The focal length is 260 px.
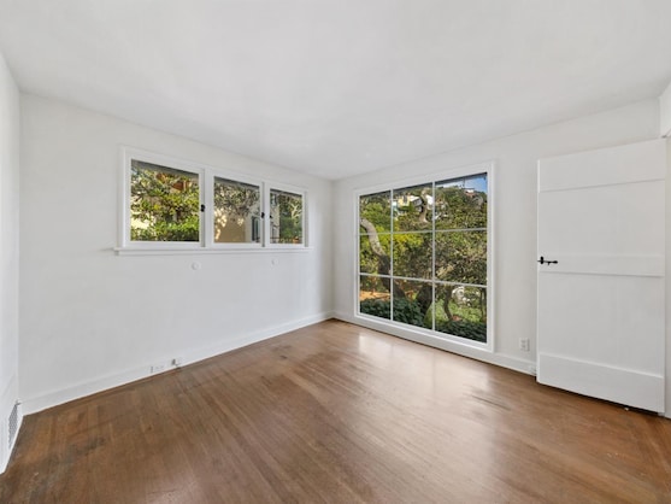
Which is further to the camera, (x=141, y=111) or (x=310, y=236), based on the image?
(x=310, y=236)

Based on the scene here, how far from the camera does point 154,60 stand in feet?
5.33

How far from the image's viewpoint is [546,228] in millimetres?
2516

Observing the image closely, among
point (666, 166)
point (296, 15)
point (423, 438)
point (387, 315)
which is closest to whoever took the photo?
point (296, 15)

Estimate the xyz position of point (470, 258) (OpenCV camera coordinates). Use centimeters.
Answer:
(166, 9, 328)

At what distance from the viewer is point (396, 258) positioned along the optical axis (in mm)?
4022

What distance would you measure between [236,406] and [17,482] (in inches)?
46.6

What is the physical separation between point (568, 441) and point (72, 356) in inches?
149

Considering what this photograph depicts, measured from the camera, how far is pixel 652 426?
1.95 metres

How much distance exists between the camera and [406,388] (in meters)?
2.40

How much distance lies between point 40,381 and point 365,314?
3680mm

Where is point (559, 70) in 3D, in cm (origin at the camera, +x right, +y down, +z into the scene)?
(149, -121, 179)

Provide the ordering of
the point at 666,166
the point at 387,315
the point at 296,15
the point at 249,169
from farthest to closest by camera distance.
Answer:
the point at 387,315, the point at 249,169, the point at 666,166, the point at 296,15

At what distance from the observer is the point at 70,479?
4.60 feet

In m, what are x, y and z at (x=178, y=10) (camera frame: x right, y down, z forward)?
(-0.79, -1.21, 1.28)

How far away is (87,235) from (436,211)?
12.3 ft

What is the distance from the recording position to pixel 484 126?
260 cm

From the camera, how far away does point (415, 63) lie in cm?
169

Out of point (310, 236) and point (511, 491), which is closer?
point (511, 491)

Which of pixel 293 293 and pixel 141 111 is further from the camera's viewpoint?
pixel 293 293

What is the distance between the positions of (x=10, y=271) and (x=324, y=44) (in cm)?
252

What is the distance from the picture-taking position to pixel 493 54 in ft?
5.31

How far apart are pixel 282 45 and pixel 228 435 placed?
8.29 feet
